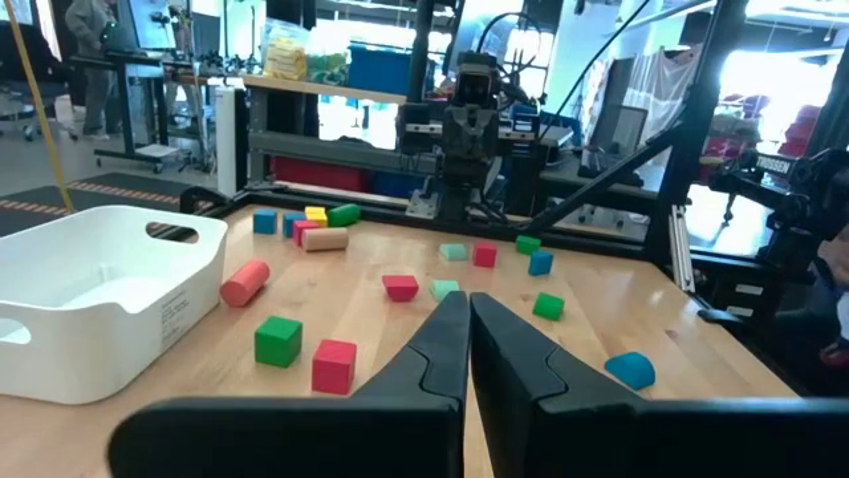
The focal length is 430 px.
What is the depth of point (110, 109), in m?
3.851
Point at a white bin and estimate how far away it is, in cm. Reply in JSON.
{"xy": [108, 290], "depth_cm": 43.1}
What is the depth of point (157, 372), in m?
0.340
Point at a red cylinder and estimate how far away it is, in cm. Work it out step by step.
Location: (240, 287)
Edge pixels: (226, 302), (265, 262)
Span in pixels = √((265 - 226)² + (302 - 262)²) = 56 px
Real span ≈ 6.0 cm
Distance = focal length × real span / span in pixels = 430 × 6.0 / 56 = 46.1 cm
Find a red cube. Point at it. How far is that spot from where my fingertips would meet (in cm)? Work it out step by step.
Where the fingertips would meet: at (467, 318), depth ≈ 11.0 cm
Red cube: at (334, 359), depth ≈ 33.8 cm
Ahead = object depth - fingertip depth = 33.8 - 11.0 = 22.8 cm
Right of the fingertips ≈ -8.3 cm
Down from the fingertips ≈ 7.2 cm
Distance = √(ahead² + right² + down²) = √(22.8² + (-8.3)² + 7.2²) = 25.3 cm
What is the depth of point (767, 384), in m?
0.437
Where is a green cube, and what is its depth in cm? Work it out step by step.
Location: (279, 336)
Edge pixels: (255, 337), (300, 345)
Span in pixels = √((300 - 255)² + (345 - 337)²) = 46 px
Real span ≈ 3.7 cm
Distance = focal length × real span / span in pixels = 430 × 3.7 / 46 = 34.6 cm
